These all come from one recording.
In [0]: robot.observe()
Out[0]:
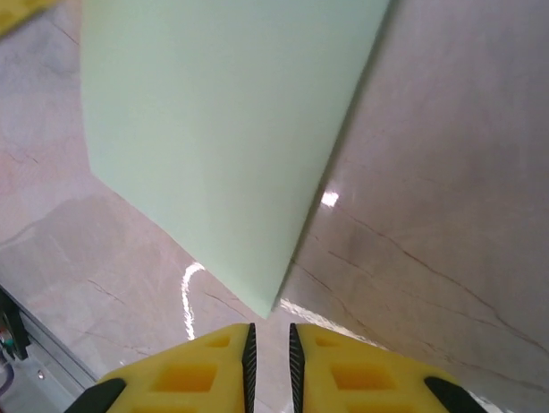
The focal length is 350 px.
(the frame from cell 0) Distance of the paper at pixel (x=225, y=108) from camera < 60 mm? no
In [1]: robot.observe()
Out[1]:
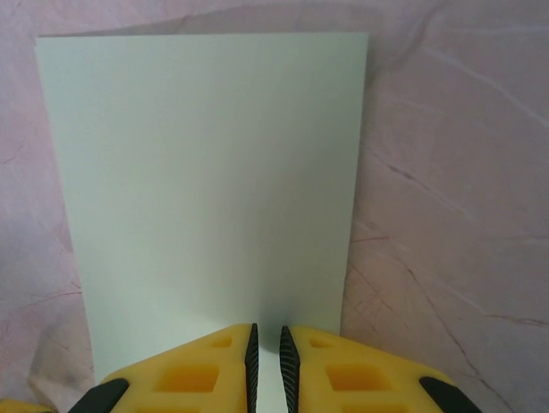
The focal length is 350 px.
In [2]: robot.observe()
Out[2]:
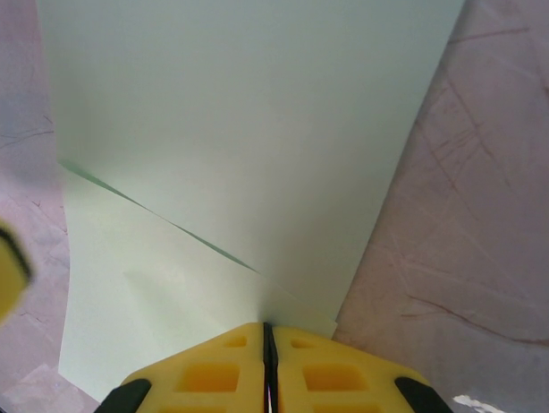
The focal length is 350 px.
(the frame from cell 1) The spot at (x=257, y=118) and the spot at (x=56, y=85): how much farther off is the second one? 23 mm
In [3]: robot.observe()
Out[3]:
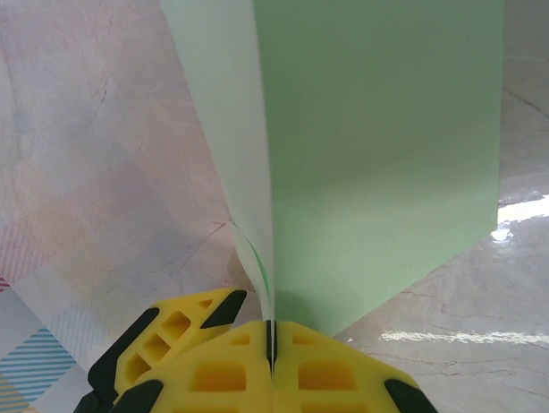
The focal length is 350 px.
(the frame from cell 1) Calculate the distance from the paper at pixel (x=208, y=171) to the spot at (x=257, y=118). 19 mm
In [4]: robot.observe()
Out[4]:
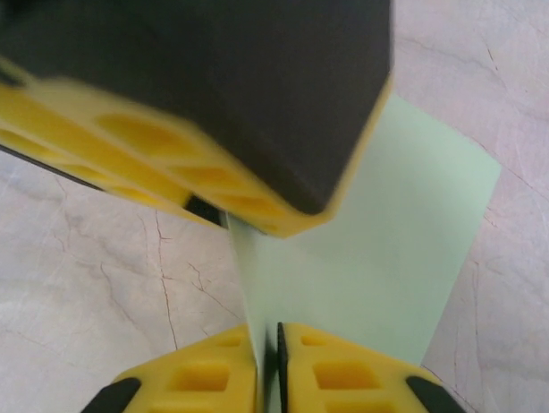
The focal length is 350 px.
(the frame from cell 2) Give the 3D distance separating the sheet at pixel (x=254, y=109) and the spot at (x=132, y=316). 92 mm
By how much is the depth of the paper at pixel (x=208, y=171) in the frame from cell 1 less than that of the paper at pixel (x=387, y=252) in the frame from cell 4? 61 mm
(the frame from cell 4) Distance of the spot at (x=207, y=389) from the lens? 70 mm
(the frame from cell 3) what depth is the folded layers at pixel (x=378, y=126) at 97 mm
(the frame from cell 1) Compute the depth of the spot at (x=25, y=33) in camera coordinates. 98 mm
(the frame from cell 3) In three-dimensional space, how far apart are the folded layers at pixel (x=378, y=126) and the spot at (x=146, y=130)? 105 mm
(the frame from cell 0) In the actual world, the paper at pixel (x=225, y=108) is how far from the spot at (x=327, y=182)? 33 mm
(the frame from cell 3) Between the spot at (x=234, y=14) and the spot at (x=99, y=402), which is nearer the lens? the spot at (x=234, y=14)
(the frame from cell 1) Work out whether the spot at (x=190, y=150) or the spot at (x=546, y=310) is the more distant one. the spot at (x=190, y=150)
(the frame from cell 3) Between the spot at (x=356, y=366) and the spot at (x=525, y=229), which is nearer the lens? the spot at (x=356, y=366)
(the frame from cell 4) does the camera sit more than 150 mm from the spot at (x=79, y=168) no
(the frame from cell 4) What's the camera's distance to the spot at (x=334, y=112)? 46 mm
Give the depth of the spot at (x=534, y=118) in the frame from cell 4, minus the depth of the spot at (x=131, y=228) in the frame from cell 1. 97 mm
